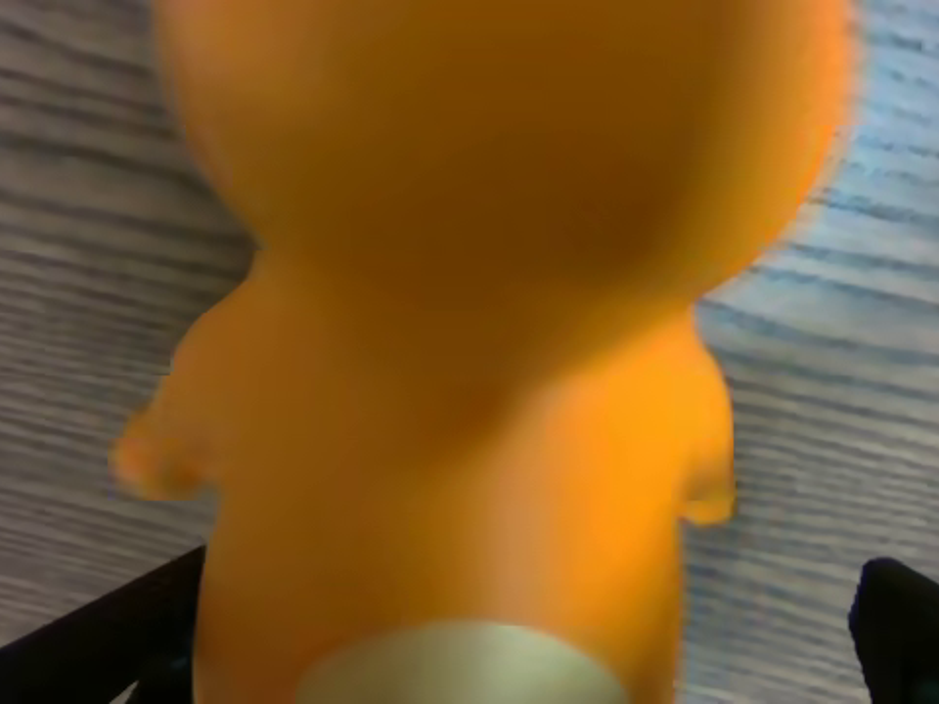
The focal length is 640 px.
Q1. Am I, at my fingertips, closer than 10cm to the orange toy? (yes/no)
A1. Yes

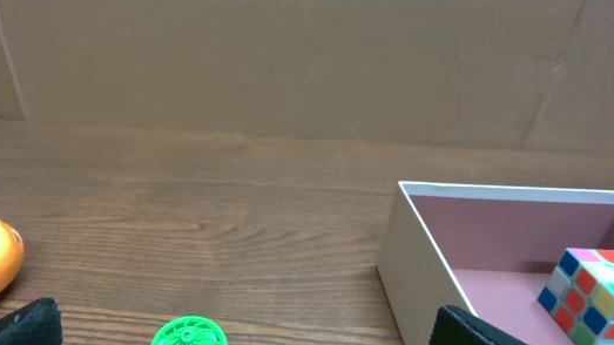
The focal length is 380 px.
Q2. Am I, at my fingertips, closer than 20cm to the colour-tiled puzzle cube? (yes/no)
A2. No

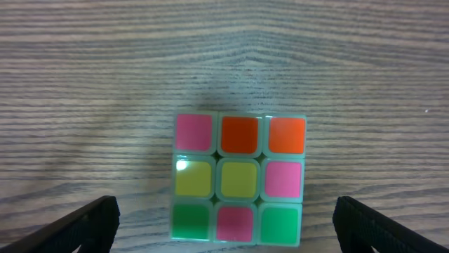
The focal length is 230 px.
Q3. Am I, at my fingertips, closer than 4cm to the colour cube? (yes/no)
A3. Yes

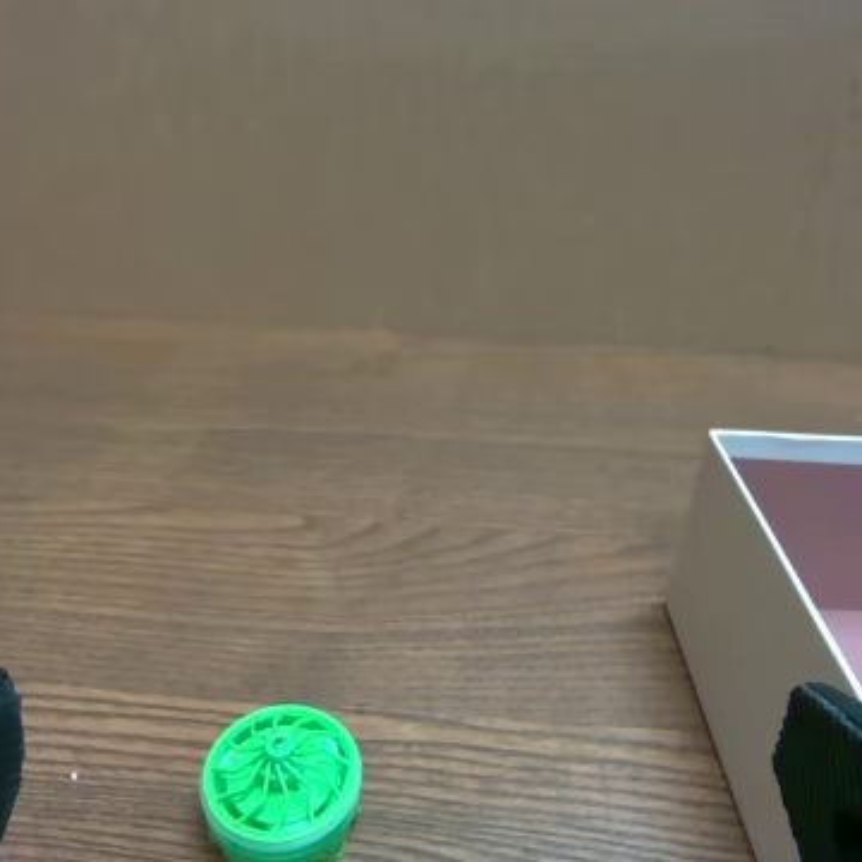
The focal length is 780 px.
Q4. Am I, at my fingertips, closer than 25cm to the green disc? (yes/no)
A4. Yes

